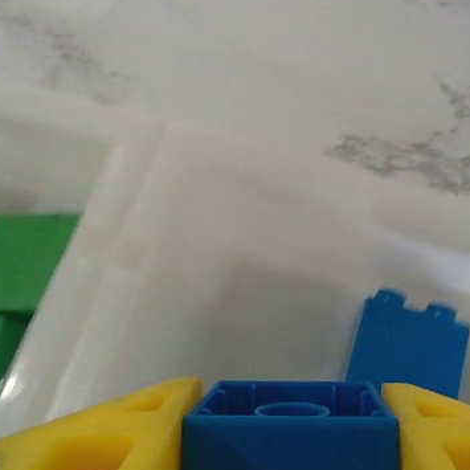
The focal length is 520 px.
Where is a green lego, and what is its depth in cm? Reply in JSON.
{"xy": [25, 249], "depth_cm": 16.6}
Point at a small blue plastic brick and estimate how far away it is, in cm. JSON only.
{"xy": [401, 343], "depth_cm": 15.1}
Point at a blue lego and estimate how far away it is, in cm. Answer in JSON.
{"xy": [276, 449], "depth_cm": 7.6}
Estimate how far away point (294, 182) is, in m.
0.124
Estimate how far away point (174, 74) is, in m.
0.227
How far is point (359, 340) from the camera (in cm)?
15.2
